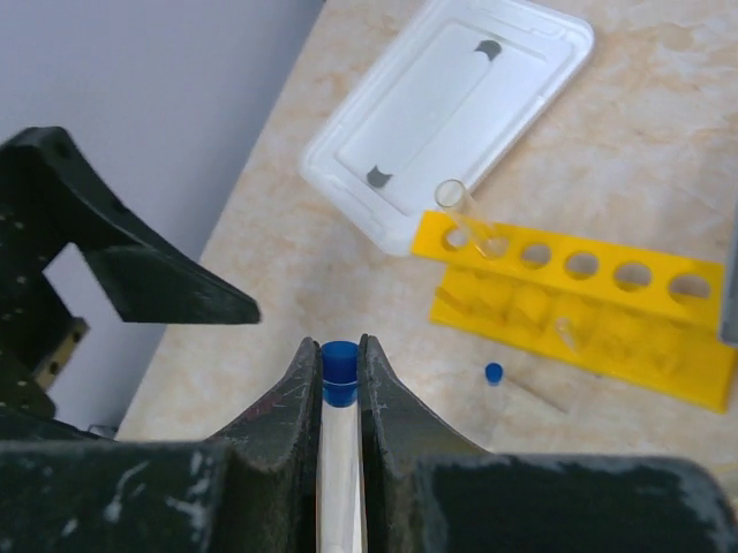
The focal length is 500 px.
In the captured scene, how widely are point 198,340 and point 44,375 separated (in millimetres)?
412

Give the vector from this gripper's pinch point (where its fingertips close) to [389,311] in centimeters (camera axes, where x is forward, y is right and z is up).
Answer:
(35.5, 2.7, -1.4)

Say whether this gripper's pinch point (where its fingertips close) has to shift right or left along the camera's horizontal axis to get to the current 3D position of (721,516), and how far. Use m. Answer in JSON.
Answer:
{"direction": "right", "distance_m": 0.031}

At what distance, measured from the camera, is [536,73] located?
50.5 cm

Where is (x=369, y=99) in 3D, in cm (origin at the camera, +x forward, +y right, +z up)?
(60.7, 0.0, 21.5)

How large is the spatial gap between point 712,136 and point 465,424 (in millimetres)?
314

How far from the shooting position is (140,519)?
0.031 metres

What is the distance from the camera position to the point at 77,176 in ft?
0.695

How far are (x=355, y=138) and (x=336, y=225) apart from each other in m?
0.111

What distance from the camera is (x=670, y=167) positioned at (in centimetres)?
41.8

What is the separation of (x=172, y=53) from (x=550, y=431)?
59.6 centimetres

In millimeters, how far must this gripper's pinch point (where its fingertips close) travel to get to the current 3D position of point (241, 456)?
113

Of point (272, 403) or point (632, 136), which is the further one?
point (632, 136)

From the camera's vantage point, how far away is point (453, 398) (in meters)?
0.445

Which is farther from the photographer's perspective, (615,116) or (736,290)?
(615,116)

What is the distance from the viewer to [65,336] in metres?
0.229

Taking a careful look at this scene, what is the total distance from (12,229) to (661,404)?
0.415m

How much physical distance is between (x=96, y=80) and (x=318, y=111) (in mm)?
259

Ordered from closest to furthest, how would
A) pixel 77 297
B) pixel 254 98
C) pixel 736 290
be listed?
pixel 736 290 < pixel 77 297 < pixel 254 98

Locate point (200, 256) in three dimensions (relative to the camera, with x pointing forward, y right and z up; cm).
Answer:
(72.5, -24.8, 2.9)

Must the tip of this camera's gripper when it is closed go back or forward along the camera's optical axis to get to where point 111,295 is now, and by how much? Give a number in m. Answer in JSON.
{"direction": "forward", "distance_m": 0.092}

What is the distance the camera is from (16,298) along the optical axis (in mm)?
198

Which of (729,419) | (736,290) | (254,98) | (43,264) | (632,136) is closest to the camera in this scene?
(43,264)

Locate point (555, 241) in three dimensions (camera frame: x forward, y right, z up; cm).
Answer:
(35.1, 13.0, 2.5)

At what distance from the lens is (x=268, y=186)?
25.50 inches

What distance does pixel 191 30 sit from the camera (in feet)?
2.035

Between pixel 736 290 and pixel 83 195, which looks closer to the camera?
pixel 83 195
